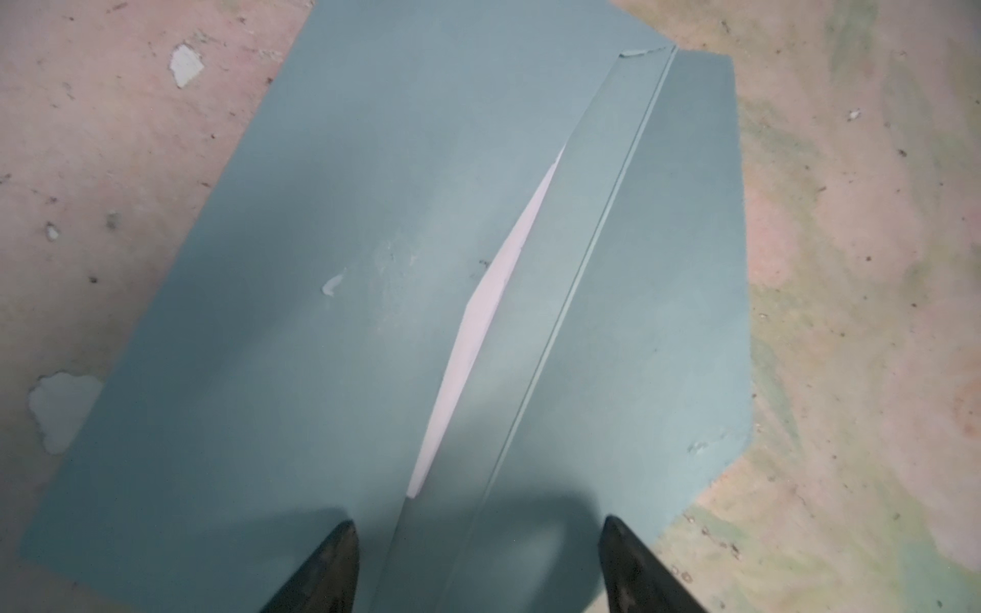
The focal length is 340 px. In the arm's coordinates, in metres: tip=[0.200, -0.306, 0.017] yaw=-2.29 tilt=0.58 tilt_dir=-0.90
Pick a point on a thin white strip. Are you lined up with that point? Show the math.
Thin white strip: at (482, 307)
Going straight down, the gripper lands at: (471, 523)
Offset right in the picture ≈ 0.003 m
Offset up in the picture ≈ 0.059 m
Picture right, in the arm's axes = (cos(yaw), sin(yaw)) = (cos(-2.29), sin(-2.29)) = (-0.659, -0.752)
Picture up, in the arm's axes = (-sin(yaw), cos(yaw)) = (0.752, -0.659)
Move = offset right × picture right + offset up × picture up = 0.003 × (-0.659, -0.752) + 0.059 × (0.752, -0.659) = (0.042, -0.041) m
Goal = tip + move = (0.200, -0.306) + (0.042, -0.041) = (0.242, -0.347) m
Length of the move = √(0.042² + (-0.041)²) = 0.059 m
Lined up (within 0.02 m)? 0.059 ≥ 0.02, so no
